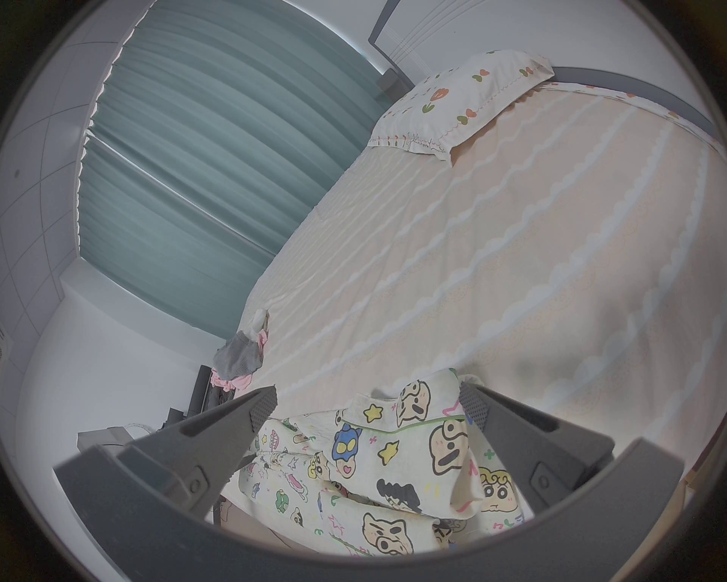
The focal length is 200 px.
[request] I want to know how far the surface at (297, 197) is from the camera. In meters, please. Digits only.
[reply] 1.402
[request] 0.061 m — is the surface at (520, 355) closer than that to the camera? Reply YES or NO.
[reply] NO.
